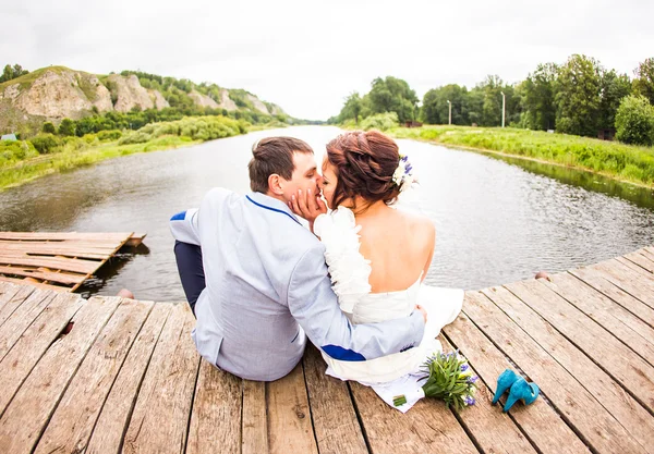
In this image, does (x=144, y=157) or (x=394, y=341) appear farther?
(x=144, y=157)

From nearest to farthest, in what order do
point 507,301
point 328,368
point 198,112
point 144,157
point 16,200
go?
point 328,368
point 507,301
point 16,200
point 144,157
point 198,112

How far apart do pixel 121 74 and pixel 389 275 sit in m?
60.6

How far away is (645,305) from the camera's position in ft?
9.95

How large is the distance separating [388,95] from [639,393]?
234ft

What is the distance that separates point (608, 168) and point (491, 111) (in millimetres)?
53426

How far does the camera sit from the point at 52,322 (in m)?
3.00

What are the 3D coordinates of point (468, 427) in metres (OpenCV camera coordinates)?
(0.66, 0.94, 1.87)

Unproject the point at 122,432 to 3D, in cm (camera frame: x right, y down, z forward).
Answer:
(-97, 98, 190)

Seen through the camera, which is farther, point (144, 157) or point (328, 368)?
point (144, 157)

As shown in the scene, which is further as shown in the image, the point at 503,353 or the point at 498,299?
the point at 498,299

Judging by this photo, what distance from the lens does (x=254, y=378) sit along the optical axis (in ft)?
7.02

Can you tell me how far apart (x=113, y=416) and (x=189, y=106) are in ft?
225

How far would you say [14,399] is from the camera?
218 centimetres

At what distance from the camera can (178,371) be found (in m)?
2.34

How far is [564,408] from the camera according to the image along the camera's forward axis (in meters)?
2.00

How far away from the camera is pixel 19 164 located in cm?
1659

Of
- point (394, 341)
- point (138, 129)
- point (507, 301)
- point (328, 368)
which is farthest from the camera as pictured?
point (138, 129)

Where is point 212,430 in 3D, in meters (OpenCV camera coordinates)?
(-0.54, 0.96, 1.89)

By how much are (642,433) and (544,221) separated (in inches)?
311

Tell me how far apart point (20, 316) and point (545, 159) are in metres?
18.2

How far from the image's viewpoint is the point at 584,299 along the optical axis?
10.3 feet

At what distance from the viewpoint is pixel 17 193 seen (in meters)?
13.5
